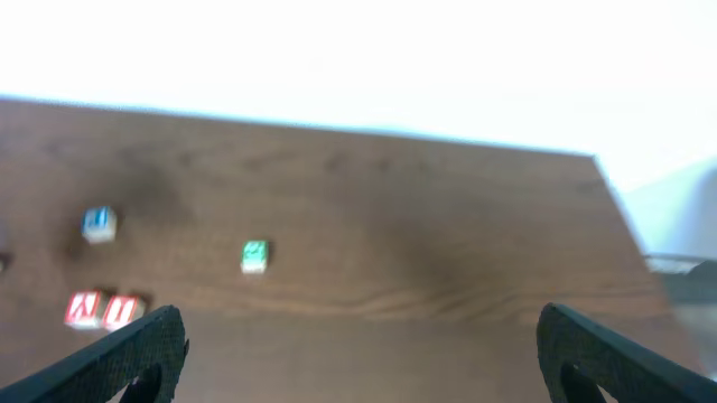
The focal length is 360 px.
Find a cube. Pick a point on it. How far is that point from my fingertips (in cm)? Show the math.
Where the fingertips would meet: at (354, 333), depth ≈ 9.5 cm
Cube: at (101, 218), depth ≈ 48.6 cm
Ahead = object depth - fingertip depth = 48.6 - 9.5 = 39.1 cm
Right of the fingertips ≈ -34.2 cm
Down from the fingertips ≈ -0.9 cm
Distance = √(ahead² + right² + down²) = √(39.1² + (-34.2)² + (-0.9)²) = 52.0 cm
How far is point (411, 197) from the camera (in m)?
0.619
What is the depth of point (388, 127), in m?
0.710
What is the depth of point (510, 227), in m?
0.615
